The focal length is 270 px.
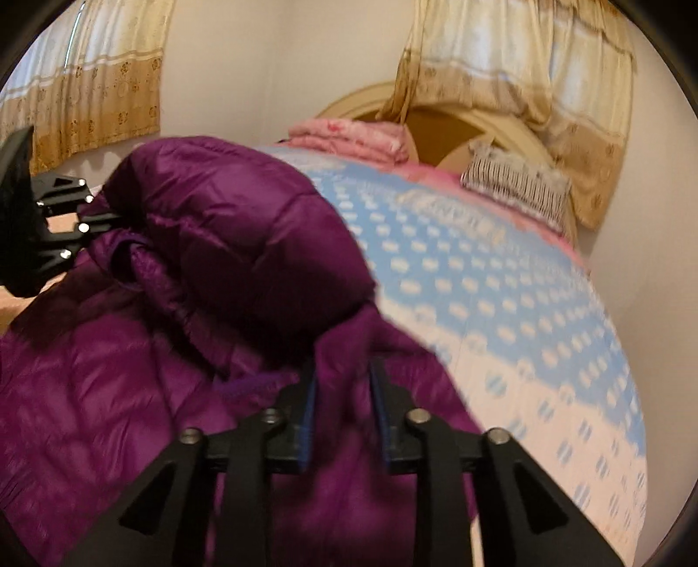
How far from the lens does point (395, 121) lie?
1.312m

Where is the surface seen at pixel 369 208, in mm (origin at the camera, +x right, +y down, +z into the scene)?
(62, -194, 558)

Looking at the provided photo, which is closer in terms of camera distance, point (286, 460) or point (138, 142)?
point (286, 460)

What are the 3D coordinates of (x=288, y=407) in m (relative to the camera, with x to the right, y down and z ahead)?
(-0.017, 0.035, 0.079)

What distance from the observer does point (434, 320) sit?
0.301m

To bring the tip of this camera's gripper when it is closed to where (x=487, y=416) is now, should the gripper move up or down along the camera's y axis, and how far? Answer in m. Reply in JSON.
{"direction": "down", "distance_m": 0.073}

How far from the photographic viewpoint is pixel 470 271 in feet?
1.378

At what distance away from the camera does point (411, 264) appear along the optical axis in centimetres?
39.9

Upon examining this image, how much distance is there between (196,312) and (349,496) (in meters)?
0.145

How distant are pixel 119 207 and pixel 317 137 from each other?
47.61 inches

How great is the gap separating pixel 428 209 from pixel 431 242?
0.221 metres

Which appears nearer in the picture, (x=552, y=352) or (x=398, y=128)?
(x=552, y=352)

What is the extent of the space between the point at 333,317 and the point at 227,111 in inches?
86.30

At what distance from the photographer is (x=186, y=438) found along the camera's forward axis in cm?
6.0

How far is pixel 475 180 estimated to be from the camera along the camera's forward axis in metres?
1.038

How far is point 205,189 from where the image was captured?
0.384 ft

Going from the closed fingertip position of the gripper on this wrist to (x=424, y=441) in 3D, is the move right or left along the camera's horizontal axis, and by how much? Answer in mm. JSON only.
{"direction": "right", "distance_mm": 22}

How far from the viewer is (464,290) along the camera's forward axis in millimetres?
366

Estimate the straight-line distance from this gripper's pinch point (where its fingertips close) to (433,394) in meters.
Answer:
0.102

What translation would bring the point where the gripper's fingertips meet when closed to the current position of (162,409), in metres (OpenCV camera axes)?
(-0.119, 0.037, 0.008)

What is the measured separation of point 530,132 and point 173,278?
1.626 m

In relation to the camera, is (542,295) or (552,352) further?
(542,295)

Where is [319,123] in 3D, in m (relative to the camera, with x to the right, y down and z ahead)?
(-0.103, -0.865, 1.124)

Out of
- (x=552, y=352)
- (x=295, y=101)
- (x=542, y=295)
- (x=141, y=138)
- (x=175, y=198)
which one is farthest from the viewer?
(x=295, y=101)

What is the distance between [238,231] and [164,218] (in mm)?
59

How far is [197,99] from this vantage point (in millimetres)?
1282

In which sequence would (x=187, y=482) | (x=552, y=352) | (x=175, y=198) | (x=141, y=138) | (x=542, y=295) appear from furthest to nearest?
(x=141, y=138)
(x=542, y=295)
(x=552, y=352)
(x=175, y=198)
(x=187, y=482)
